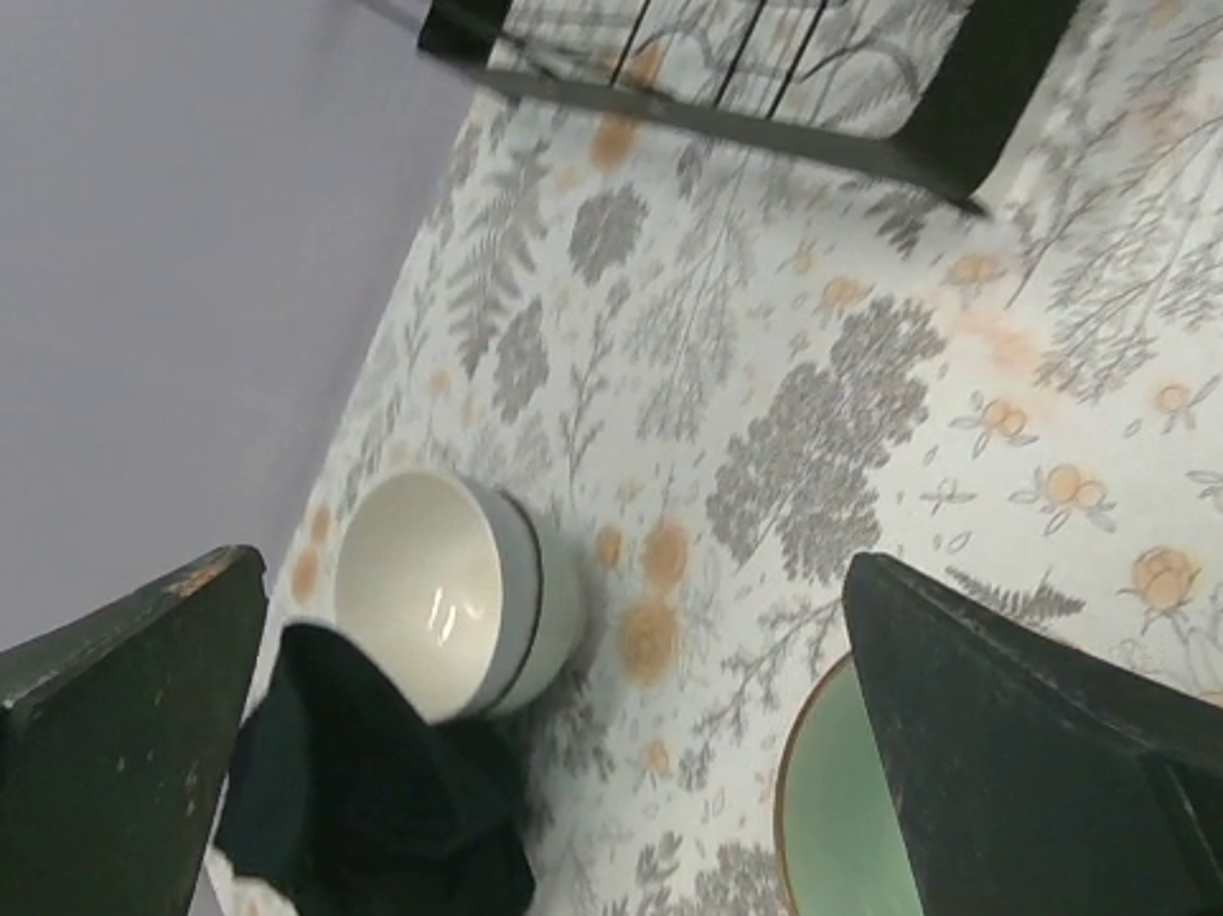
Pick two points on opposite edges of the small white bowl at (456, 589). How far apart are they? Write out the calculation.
True size ≈ 12.7 cm
Edges: (365, 500), (548, 684)
Size in the image = √((548 − 365)² + (684 − 500)²) = 260 px
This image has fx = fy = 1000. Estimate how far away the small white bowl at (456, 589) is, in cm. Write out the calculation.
Depth = focal length × true size / size in the image = 1000 × 12.7 / 260 = 48.8 cm
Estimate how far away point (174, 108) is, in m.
0.624
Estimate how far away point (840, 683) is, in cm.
29.7
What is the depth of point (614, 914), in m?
0.441
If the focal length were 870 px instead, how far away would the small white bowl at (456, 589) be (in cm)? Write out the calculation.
Depth = focal length × true size / size in the image = 870 × 12.7 / 260 = 42.5 cm
